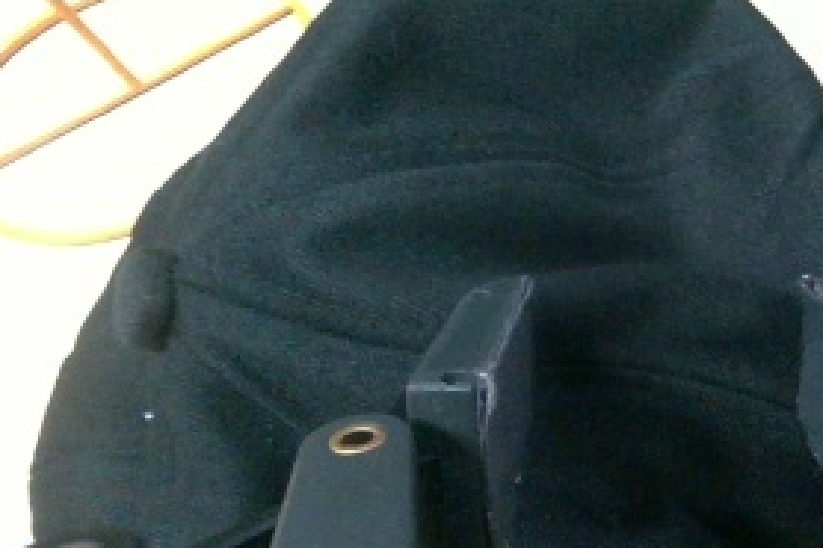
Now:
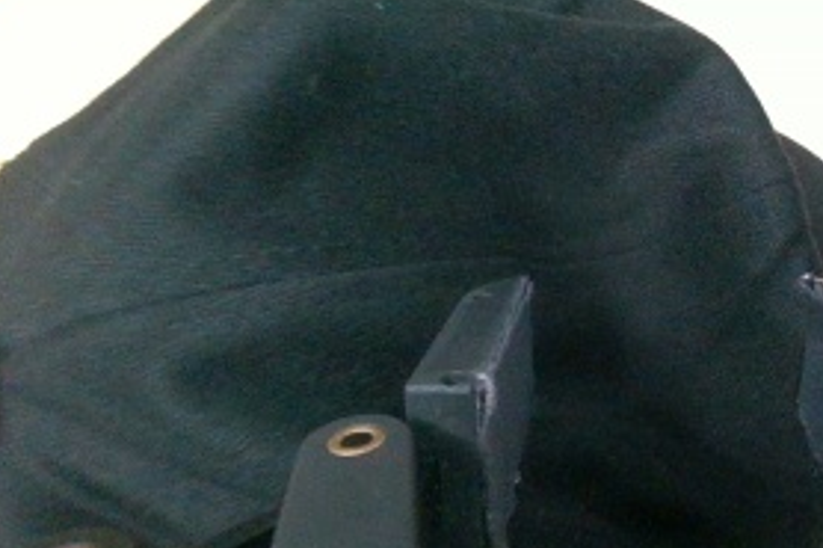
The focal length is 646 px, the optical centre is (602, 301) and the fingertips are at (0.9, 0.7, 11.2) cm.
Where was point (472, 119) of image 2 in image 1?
[524, 61]
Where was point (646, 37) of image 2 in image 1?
out of view
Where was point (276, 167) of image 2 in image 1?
[372, 101]
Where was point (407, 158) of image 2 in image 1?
[473, 96]
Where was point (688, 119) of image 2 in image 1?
[710, 48]
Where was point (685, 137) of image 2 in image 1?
[709, 64]
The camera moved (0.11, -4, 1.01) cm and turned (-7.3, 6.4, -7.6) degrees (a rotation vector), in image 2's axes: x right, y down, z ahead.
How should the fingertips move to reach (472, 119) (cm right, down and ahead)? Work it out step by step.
Same point in image 1: (524, 61)
Lens distortion: small
With the camera's turn undone = (524, 61) rotated by (7.3, -6.4, 7.6) degrees = (484, -57)
Shift in y = -57 - 119 = -176 px
Pixels from centre = -57 - 301 = -358 px
Depth = (focal length * move down - pixels from centre * move ahead) / shift = (646 * (-4) - (-358) * 1.01) / (-176) = (-2584 - (-361.58)) / (-176) = -2222.42 / (-176) = 12.6 cm
Right of the camera = (x - centre x) * depth / focal length = (472 - 602) * 12.6 / 646 = -2.5 cm
Down from the camera = (y - centre y) * depth / focal length = (119 - 301) * 12.6 / 646 = -3.5 cm
Offset = (right, down, depth) - fingertips = (-2.5, -3.5, 12.6) - (0.9, 0.7, 11.2) = (-3.4, -4.2, 1.4) cm
Is that point where the fingertips would close? no
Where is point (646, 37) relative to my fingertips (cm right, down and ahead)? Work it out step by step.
Same point in image 1: out of view, so can't triangulate
Depth ≈ 14.8 cm
Right of the camera = (x - centre x) * depth / focal length = (646 - 602) * 14.8 / 646 = 1.0 cm
Down from the camera = (y - centre y) * depth / focal length = (37 - 301) * 14.8 / 646 = -6.0 cm
Offset = (right, down, depth) - fingertips = (1.0, -6.0, 14.8) - (0.9, 0.7, 11.2) = (0.1, -6.7, 3.6) cm
Is that point where the fingertips would close? no
